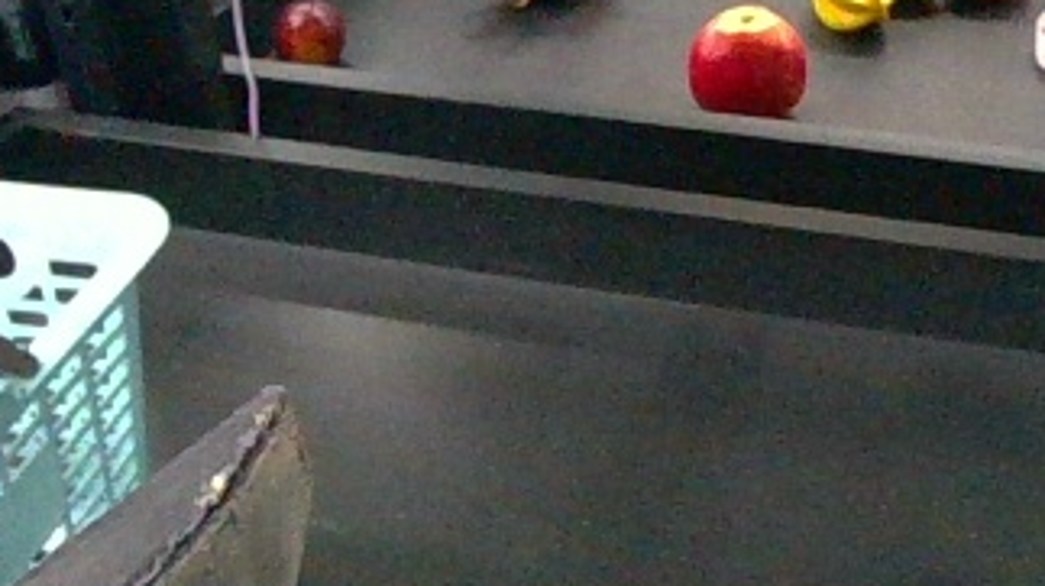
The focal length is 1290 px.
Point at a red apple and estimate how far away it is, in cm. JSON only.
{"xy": [748, 59], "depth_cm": 104.5}
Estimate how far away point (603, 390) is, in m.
0.77
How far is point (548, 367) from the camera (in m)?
0.79
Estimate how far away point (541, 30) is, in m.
1.22
